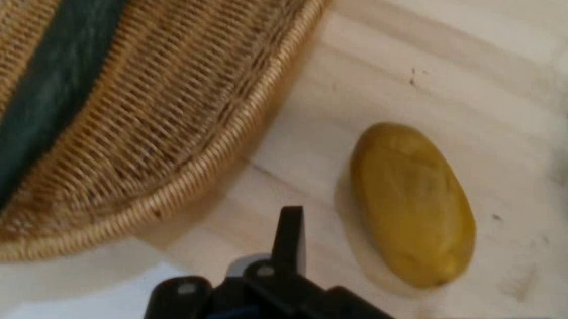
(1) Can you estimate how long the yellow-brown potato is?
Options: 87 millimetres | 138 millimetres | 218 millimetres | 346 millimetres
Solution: 87 millimetres
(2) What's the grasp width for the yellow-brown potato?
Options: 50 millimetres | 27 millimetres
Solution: 50 millimetres
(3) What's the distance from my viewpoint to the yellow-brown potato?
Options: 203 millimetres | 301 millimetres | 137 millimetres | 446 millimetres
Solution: 301 millimetres
